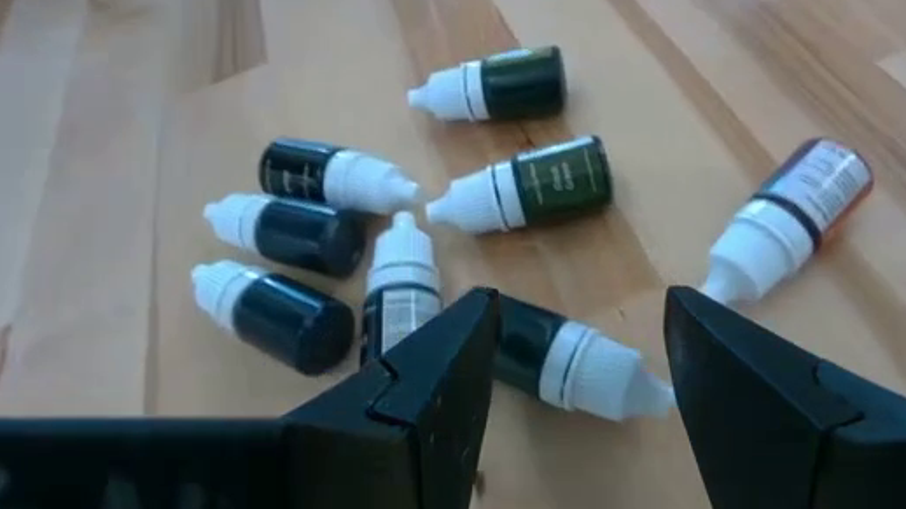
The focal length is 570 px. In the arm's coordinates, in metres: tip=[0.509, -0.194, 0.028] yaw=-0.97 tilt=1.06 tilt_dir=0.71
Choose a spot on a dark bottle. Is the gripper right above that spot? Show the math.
Dark bottle: pixel (560, 361)
Spot straight below the gripper: (588, 334)
Error right in the picture: about -0.006 m
Error up in the picture: about -0.005 m
Picture right, in the arm's axes = (cos(yaw), sin(yaw)) = (cos(-0.97), sin(-0.97)) = (0.565, -0.825)
Picture up, in the arm's axes = (-sin(yaw), cos(yaw)) = (0.825, 0.565)
Move = error right * picture right + error up * picture up = -0.006 * (0.565, -0.825) + (-0.005) * (0.825, 0.565) = (-0.008, 0.002) m
Target = tip + move = (0.509, -0.194) + (-0.008, 0.002) = (0.501, -0.192) m
Distance to move = sqrt((-0.008)^2 + 0.002^2) = 0.008 m
Lined up (within 0.02 m)? 0.008 < 0.02, so yes
